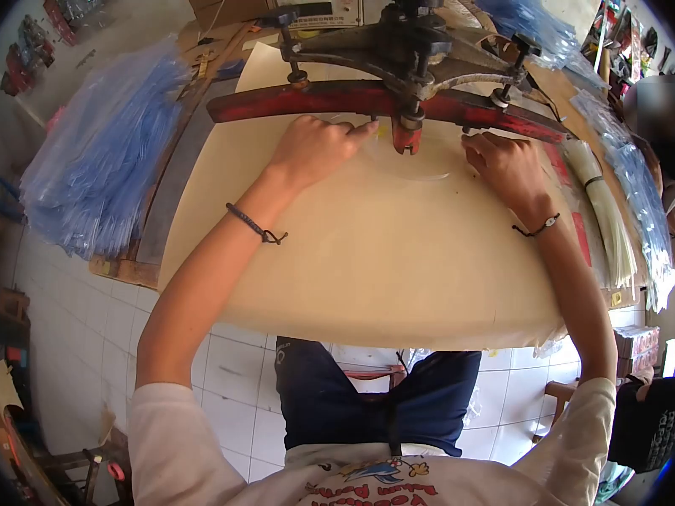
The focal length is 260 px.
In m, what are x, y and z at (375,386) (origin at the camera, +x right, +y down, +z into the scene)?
(0.173, 0.601, 1.052)

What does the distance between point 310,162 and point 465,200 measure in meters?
0.19

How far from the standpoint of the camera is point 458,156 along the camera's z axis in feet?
1.02

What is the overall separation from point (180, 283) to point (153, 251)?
13.0 centimetres

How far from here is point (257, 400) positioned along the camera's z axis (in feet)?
3.24

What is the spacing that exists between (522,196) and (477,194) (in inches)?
2.49

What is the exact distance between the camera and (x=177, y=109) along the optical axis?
13.10 inches

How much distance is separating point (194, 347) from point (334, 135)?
0.26 m

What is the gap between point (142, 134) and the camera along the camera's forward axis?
292 mm

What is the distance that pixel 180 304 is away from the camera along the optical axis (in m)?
0.22

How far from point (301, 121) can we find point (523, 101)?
46.6 centimetres

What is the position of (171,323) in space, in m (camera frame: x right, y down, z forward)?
(-0.160, 0.069, 0.207)

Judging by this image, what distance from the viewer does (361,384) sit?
3.354 ft

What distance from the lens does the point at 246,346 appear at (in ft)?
3.50

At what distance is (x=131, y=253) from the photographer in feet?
0.98

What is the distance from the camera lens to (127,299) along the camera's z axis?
0.64 meters

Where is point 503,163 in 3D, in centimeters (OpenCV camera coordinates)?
(18.1, -9.6, 22.7)

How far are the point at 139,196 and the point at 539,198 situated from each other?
54.8 centimetres
